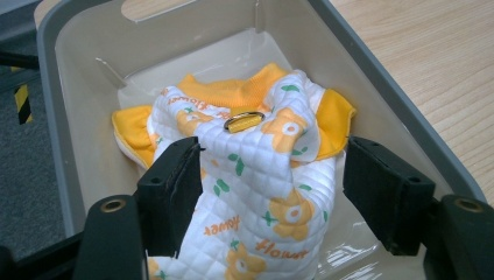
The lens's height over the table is 217 mm.
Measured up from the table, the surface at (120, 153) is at 27 mm.
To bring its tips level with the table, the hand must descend 109 mm.
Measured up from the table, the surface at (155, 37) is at 35 mm.
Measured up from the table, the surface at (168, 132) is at 33 mm.
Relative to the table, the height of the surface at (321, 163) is 37 mm.
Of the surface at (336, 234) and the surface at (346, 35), the surface at (336, 234) is lower.
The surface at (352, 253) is 0 mm above the table.
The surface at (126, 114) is 23 mm above the table.
